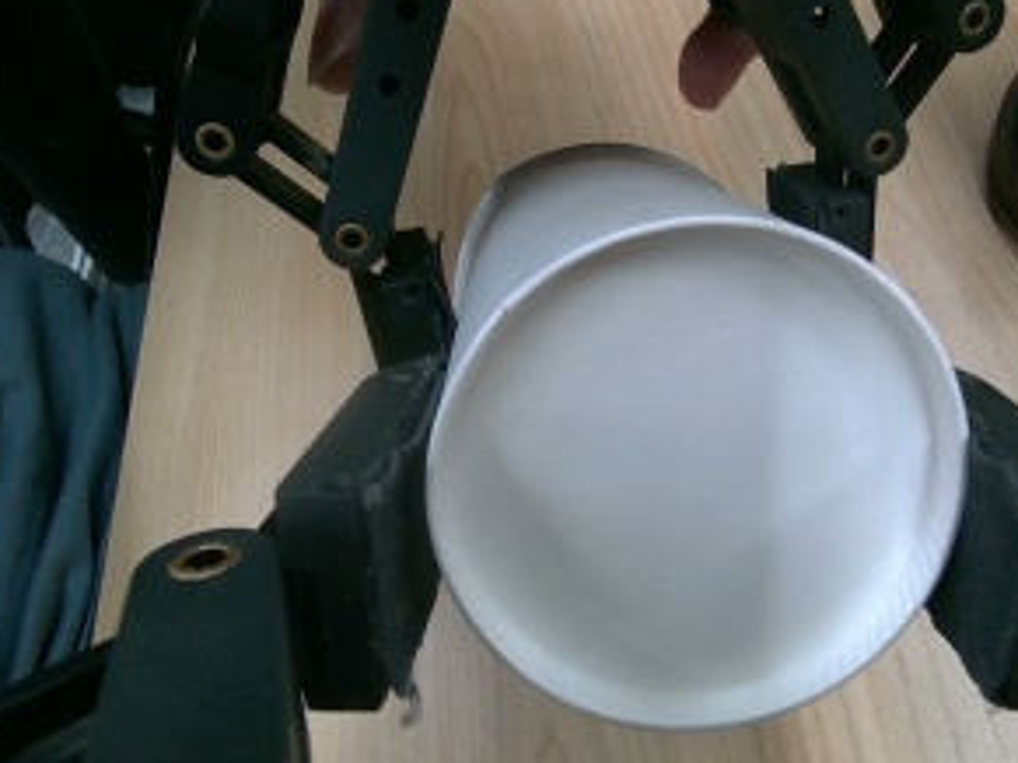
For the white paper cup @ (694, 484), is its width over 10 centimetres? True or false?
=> false
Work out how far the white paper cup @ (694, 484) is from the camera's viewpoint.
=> 0.078 metres
